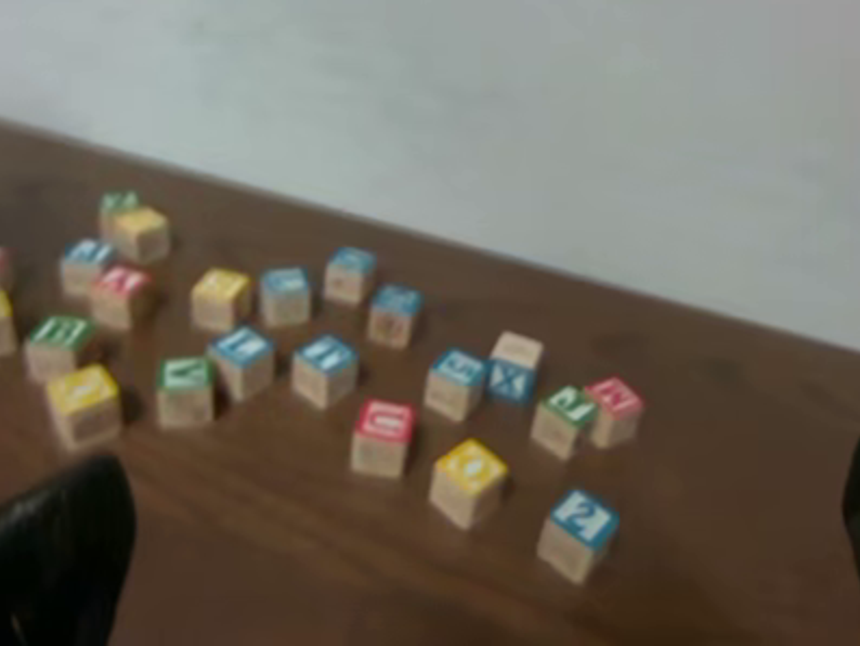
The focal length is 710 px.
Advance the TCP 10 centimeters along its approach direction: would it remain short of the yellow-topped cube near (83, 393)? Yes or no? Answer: Yes
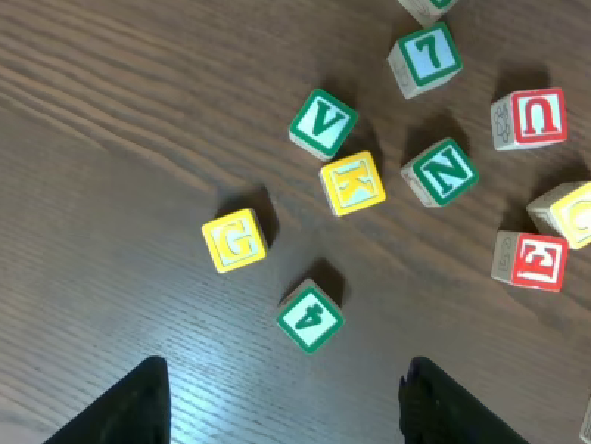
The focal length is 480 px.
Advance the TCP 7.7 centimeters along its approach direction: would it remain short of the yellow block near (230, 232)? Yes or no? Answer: Yes
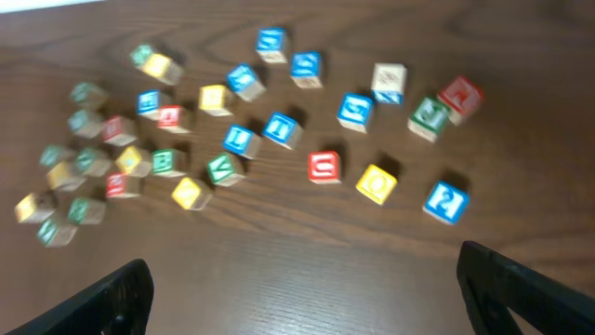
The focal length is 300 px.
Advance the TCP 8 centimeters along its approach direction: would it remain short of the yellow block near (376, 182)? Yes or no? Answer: Yes
